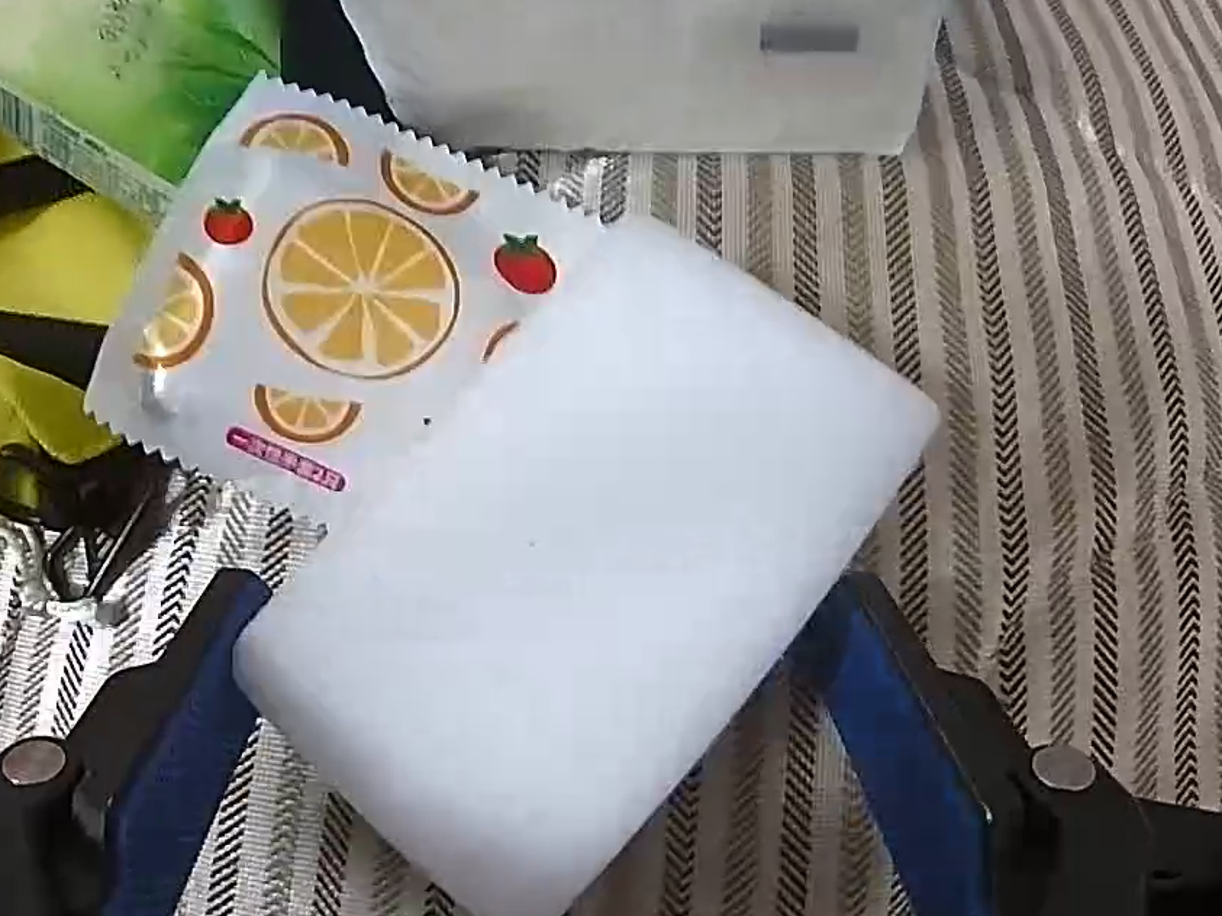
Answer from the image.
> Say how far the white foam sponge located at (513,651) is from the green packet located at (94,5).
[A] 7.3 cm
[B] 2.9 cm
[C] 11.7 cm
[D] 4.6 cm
[C]
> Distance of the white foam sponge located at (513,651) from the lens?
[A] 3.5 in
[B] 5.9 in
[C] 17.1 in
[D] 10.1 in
[A]
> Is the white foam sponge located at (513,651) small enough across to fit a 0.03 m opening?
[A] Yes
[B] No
[B]
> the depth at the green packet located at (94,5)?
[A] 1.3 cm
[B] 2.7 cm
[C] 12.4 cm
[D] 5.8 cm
[C]
